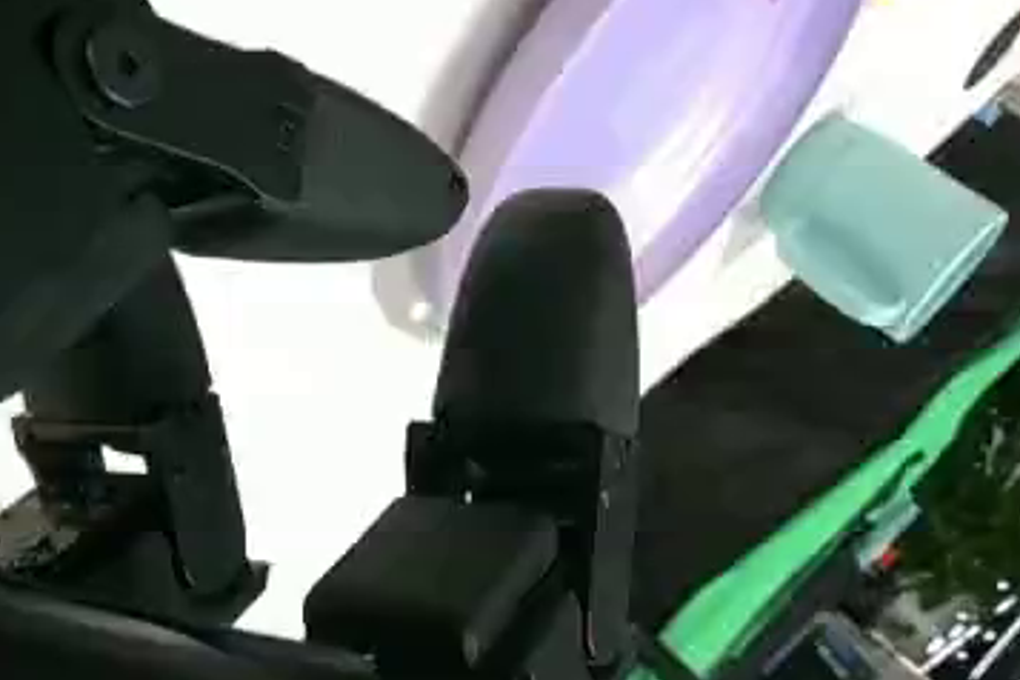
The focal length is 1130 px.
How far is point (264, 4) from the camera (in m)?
0.224
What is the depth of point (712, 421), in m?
1.015
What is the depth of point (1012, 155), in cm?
112.7
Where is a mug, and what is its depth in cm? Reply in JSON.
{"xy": [878, 227], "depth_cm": 51.6}
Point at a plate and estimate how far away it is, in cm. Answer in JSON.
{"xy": [701, 44], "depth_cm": 37.3}
